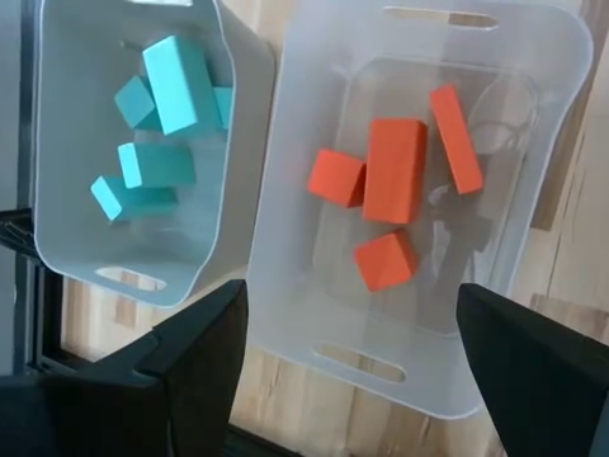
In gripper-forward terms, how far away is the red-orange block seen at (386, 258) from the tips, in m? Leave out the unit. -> 0.134
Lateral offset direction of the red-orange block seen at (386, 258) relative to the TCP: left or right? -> right
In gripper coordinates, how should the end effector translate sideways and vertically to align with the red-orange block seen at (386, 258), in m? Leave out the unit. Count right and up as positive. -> 0.024, -0.045
